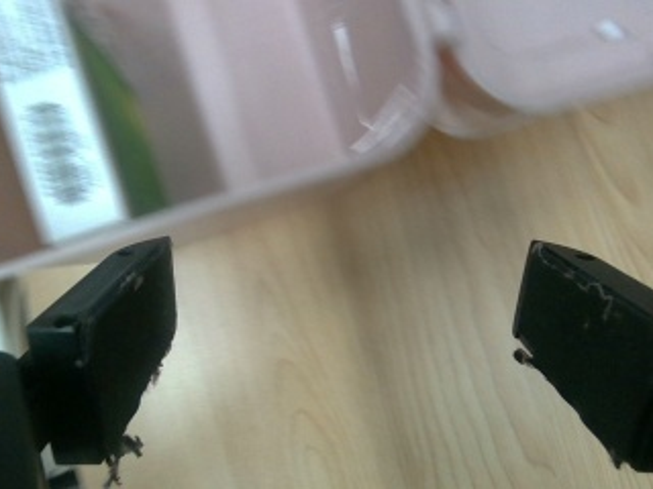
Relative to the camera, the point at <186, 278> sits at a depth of 244 millimeters.
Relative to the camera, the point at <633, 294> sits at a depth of 74 millimeters.
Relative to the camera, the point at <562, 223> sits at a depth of 266 millimeters.
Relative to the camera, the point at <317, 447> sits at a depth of 251 millimeters.
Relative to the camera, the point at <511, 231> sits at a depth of 263 millimeters.
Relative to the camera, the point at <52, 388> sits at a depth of 63 millimeters.
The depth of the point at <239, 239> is 247 millimeters.
